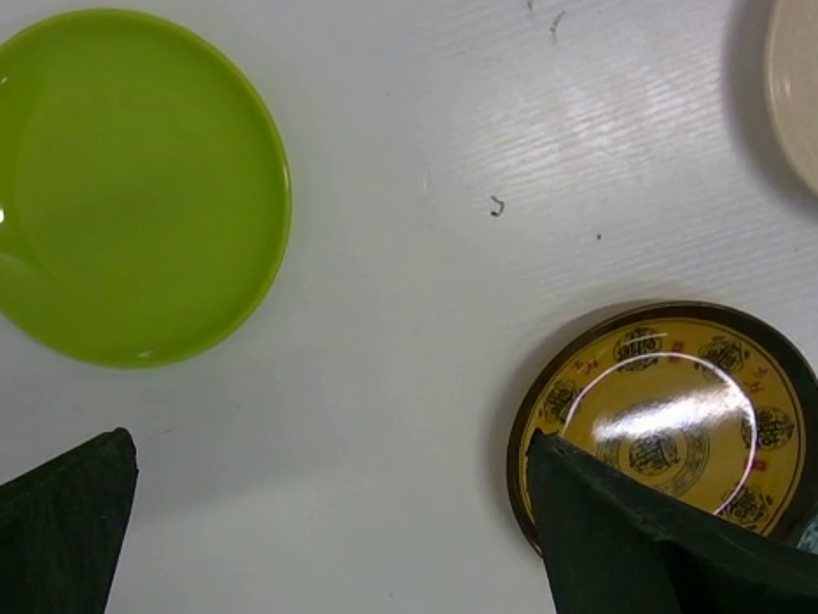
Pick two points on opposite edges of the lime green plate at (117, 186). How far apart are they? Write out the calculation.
Real size: about 15.0 cm
Edges: (61, 16), (175, 358)
Apparent size = sqrt((175 - 61)^2 + (358 - 16)^2) = 360 px
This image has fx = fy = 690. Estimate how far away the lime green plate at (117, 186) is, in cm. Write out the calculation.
Depth = focal length * real size / apparent size = 690 * 15.0 / 360 = 28.8 cm
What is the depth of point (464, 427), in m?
0.34
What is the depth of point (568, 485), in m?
0.12
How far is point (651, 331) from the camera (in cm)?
31.6
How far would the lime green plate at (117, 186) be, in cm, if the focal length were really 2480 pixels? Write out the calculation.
Depth = focal length * real size / apparent size = 2480 * 15.0 / 360 = 103.3 cm
